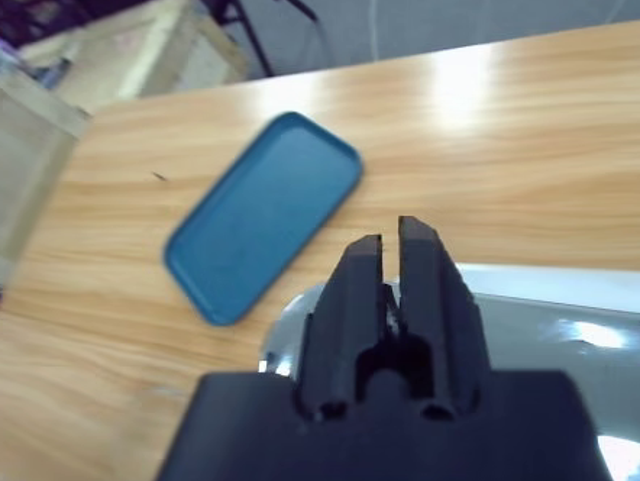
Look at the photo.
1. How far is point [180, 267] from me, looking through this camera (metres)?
0.537 metres
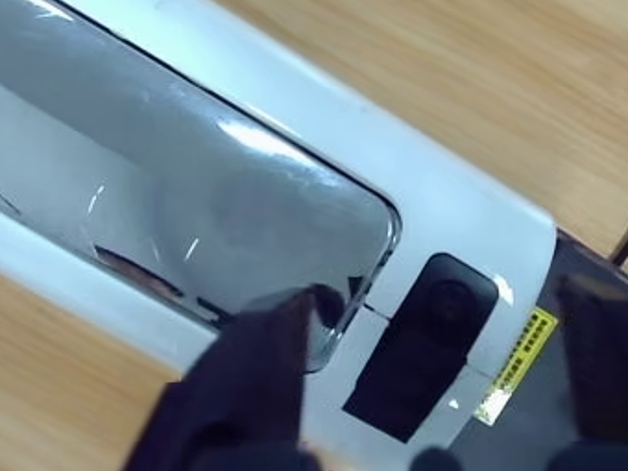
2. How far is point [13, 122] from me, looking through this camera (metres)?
0.150 metres
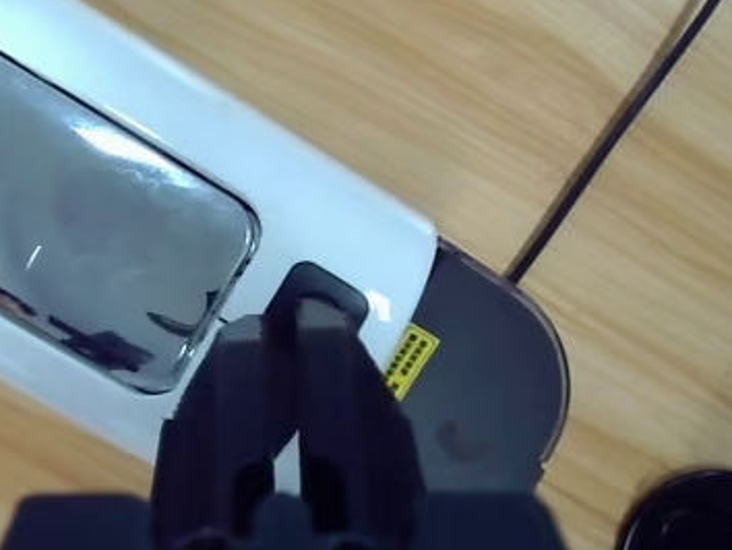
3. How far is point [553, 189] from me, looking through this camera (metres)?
0.381 metres
